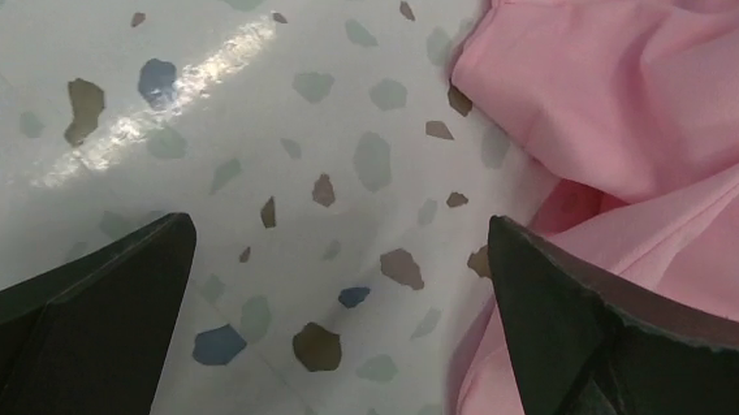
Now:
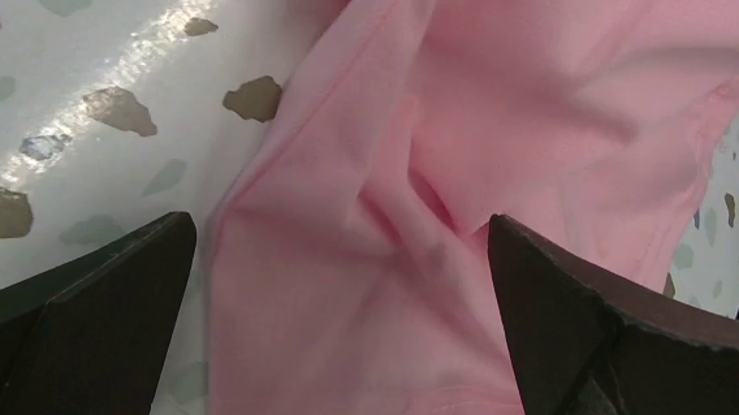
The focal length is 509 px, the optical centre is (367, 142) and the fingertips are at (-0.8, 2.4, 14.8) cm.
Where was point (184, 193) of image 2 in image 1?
[437, 337]
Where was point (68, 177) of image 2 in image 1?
[365, 322]
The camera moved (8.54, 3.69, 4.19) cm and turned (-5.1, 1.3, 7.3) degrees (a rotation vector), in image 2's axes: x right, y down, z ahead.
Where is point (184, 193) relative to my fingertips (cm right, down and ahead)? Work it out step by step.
Match in image 1: (437, 337)
Lens distortion: small
Corrected for the turn = (437, 337) rotated by (5.1, -1.3, -7.3) degrees = (444, 277)
Parallax in x = 444 - 184 = 260 px
Pixels from centre = 444 - 367 = 77 px
Depth = (focal length · move right - pixels from centre · move ahead) / parallax = (509 · 8.54 - 77 · 4.19) / 260 = (4346.86 - 322.63) / 260 = 4024.23 / 260 = 15.5 cm
Right of the camera = (x - centre x) · depth / focal length = (184 - 367) · 15.5 / 509 = -5.6 cm
Down from the camera = (y - centre y) · depth / focal length = (193 - 142) · 15.5 / 509 = 1.6 cm
Offset = (right, down, depth) - fingertips = (-5.6, 1.6, 15.5) - (-0.8, 2.4, 14.8) = (-4.8, -0.8, 0.7) cm
Between the fingers? maybe
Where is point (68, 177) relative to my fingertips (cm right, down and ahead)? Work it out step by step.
Match in image 1: (365, 322)
Lens distortion: small
Corrected for the turn = (365, 322) rotated by (5.1, -1.3, -7.3) degrees = (373, 272)
Parallax in x = 373 - 68 = 305 px
Pixels from centre = 373 - 367 = 6 px
Depth = (focal length · move right - pixels from centre · move ahead) / parallax = (509 · 8.54 - 6 · 4.19) / 305 = (4346.86 - 25.14) / 305 = 4321.72 / 305 = 14.2 cm
Right of the camera = (x - centre x) · depth / focal length = (68 - 367) · 14.2 / 509 = -8.3 cm
Down from the camera = (y - centre y) · depth / focal length = (177 - 142) · 14.2 / 509 = 1.0 cm
Offset = (right, down, depth) - fingertips = (-8.3, 1.0, 14.2) - (-0.8, 2.4, 14.8) = (-7.5, -1.4, -0.6) cm
Between the fingers? no
